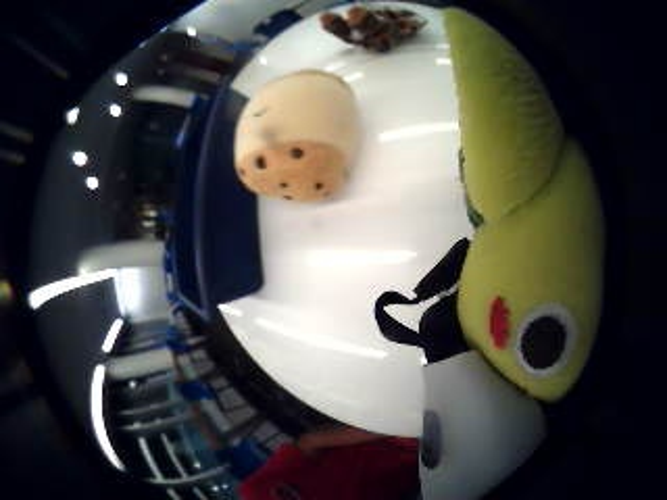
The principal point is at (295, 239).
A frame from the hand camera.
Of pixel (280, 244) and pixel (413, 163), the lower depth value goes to pixel (413, 163).
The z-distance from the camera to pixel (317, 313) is 17.9 centimetres.
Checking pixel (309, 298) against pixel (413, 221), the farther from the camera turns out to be pixel (309, 298).
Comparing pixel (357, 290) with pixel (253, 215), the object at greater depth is pixel (253, 215).
